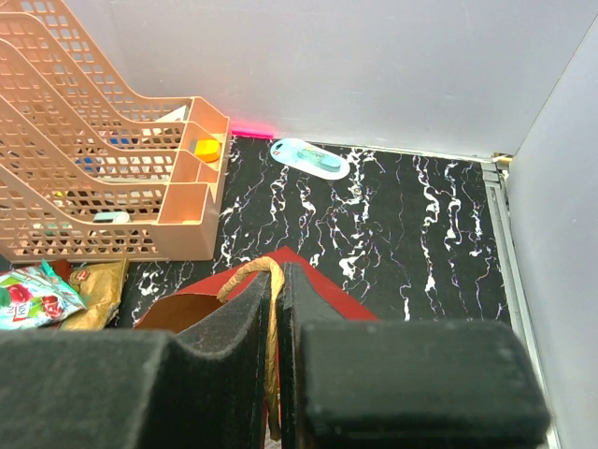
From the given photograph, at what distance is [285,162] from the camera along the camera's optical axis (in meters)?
0.721

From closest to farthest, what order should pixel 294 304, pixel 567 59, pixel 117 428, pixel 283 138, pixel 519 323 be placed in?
pixel 117 428 < pixel 294 304 < pixel 519 323 < pixel 567 59 < pixel 283 138

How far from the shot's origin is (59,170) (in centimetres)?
53.0

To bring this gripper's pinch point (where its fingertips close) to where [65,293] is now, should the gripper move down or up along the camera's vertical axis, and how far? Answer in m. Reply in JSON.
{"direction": "down", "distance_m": 0.066}

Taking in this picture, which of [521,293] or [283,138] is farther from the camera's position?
[283,138]

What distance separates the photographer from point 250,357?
83 mm

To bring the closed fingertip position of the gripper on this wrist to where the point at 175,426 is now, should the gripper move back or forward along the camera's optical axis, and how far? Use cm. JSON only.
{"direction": "back", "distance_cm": 10.8}

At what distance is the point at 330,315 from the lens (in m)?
0.091

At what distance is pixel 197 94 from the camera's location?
0.750 metres

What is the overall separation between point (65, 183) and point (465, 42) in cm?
67.0

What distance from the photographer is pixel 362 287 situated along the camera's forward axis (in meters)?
0.546

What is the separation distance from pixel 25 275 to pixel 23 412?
0.565m

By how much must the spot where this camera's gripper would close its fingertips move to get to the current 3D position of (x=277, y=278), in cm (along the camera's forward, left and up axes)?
(-2.3, 0.0, 0.0)

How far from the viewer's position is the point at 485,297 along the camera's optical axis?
535 mm

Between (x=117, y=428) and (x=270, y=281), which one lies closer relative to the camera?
(x=117, y=428)

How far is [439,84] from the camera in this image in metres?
0.657

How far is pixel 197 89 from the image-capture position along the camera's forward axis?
2.438ft

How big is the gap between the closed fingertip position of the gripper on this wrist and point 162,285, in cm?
45.0

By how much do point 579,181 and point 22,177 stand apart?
30.98 inches

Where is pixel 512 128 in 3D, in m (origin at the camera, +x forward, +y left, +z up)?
(0.692, -0.404, 0.189)

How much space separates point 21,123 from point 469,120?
722 mm

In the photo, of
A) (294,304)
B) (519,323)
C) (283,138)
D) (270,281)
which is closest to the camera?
(294,304)

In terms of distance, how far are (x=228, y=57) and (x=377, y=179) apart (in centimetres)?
36.0

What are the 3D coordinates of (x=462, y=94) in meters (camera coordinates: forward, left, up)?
(0.662, -0.295, 0.243)

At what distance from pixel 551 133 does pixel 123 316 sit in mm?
725

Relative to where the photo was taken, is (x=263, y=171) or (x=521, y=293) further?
(x=263, y=171)

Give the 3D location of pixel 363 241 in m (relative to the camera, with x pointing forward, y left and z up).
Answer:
(0.600, -0.103, -0.022)
